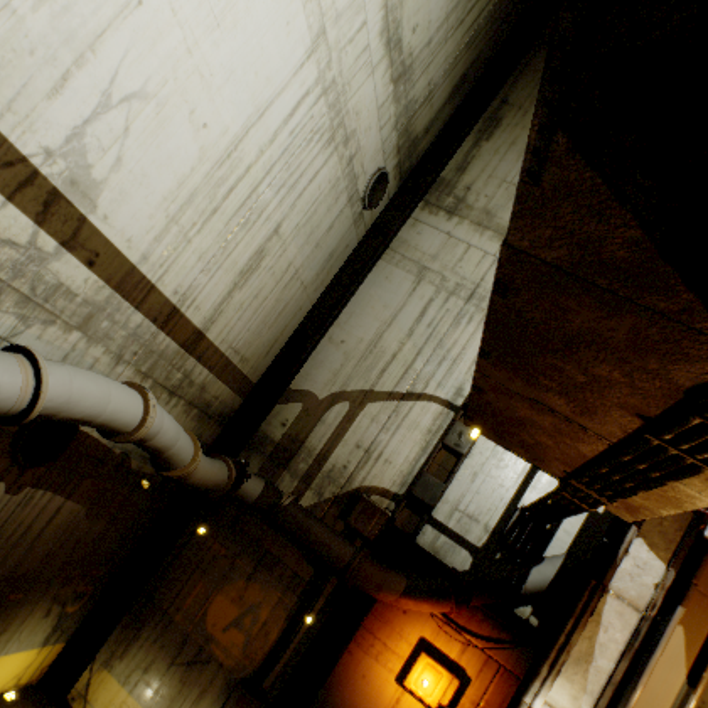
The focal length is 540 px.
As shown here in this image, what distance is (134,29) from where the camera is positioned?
15.1ft

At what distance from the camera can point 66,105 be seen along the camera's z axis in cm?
441

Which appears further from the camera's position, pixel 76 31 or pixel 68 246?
pixel 68 246

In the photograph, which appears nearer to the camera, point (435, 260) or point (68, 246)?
point (68, 246)

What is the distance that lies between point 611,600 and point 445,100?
9227 millimetres

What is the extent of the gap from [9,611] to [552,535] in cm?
797

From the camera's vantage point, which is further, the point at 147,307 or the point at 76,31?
the point at 147,307

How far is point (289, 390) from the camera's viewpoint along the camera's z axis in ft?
33.2

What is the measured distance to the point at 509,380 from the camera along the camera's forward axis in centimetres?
444

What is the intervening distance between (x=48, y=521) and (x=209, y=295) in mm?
3694

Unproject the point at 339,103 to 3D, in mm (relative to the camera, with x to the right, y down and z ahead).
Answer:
(-237, -3582, 7853)

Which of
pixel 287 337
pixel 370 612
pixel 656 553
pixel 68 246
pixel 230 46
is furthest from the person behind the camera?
pixel 287 337

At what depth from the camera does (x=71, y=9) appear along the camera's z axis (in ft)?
13.4

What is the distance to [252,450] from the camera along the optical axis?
980cm

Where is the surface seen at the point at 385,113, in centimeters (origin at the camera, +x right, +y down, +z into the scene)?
(48, -398, 914)

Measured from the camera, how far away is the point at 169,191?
5.85m

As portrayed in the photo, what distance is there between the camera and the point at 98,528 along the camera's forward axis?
790cm

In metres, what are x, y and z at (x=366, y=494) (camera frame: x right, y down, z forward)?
(0.18, 2.42, 9.19)

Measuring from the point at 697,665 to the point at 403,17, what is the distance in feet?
29.4

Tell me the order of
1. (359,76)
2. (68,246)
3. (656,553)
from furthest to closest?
(359,76) > (656,553) > (68,246)

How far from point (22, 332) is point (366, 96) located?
6.03 meters

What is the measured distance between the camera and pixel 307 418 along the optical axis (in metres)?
9.88

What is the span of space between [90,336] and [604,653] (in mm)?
6543
